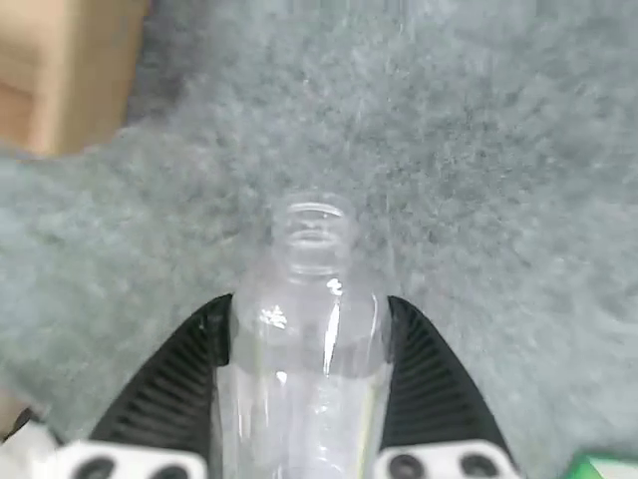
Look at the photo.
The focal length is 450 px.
Prompt: does the point at (385, 56) sit closer to the lens than the point at (176, 364) does
Response: Nope.

Prompt: Where along the depth axis is the point at (137, 81), counting from the camera? Roughly is fine. Write numbers in words.
Response: Seventeen centimetres.

Prompt: Where along the depth axis is the point at (252, 238), counting from the camera? Roughly is fine. Write numbers in words.
Response: Twenty centimetres.

Prompt: distance camera the point at (133, 113)
Roughly is fine. Write numbers in words.
Response: Seventeen centimetres.

